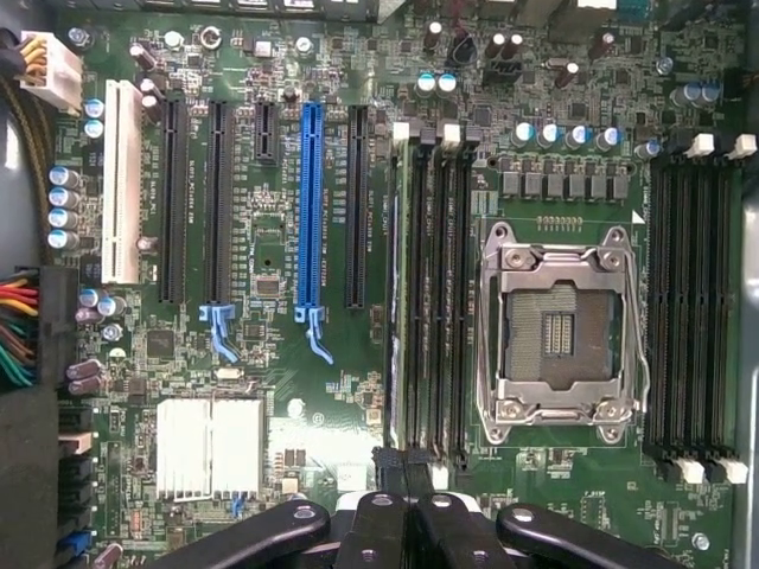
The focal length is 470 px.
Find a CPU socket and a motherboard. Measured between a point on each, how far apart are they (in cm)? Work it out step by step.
CPU socket: at (560, 344), depth ≈ 22.0 cm
Motherboard: at (444, 236), depth ≈ 21.7 cm
Gap across the image ≈ 7.5 cm
Depth gap = 22.0 - 21.7 = 0.3 cm
Distance = sqrt(gap across the image^2 + depth gap^2) = sqrt(7.5^2 + 0.3^2) = 7.5 cm
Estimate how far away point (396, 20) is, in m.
0.218
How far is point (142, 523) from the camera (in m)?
0.213
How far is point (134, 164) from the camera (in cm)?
20.5
